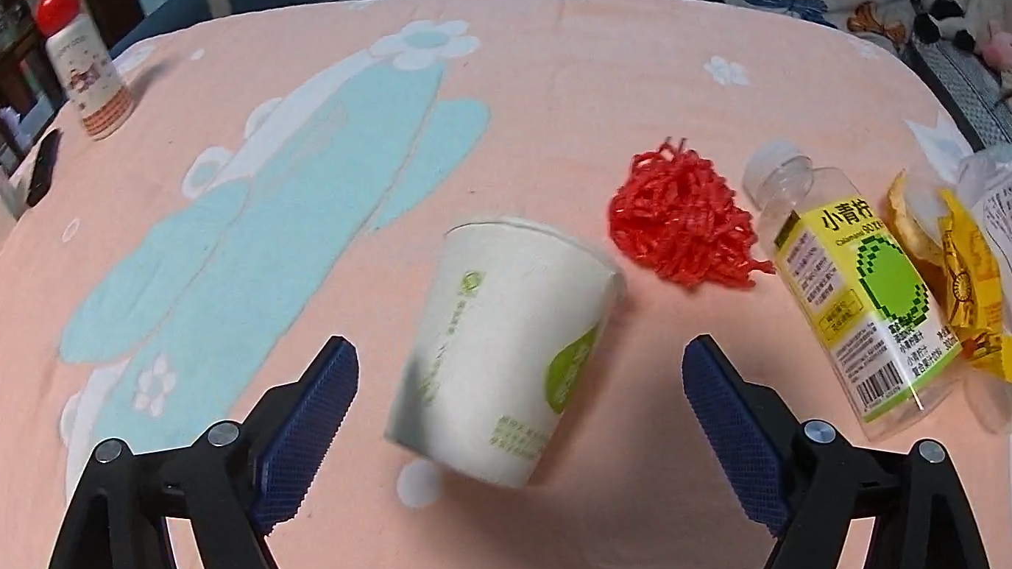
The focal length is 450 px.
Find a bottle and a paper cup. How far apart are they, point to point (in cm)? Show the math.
Bottle: at (876, 317), depth ≈ 14.1 cm
Paper cup: at (519, 301), depth ≈ 14.1 cm
Difference across the image ≈ 14.9 cm
Depth difference = 14.1 - 14.1 = 0.0 cm
Straight-line distance = √(difference across the image² + depth difference²) = √(14.9² + 0.0²) = 14.9 cm
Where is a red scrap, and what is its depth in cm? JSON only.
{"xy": [675, 221], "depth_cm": 17.8}
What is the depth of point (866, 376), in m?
0.143
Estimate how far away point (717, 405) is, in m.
0.088
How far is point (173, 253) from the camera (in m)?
0.240
